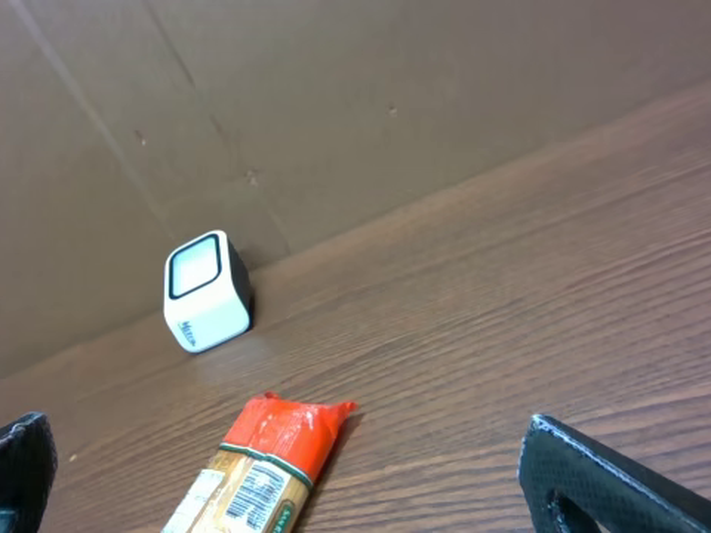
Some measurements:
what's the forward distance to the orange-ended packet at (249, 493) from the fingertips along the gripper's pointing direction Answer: 13.7 centimeters
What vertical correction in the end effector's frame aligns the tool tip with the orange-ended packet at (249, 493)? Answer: down: 17.9 centimeters
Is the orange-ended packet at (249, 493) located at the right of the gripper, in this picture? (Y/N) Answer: N
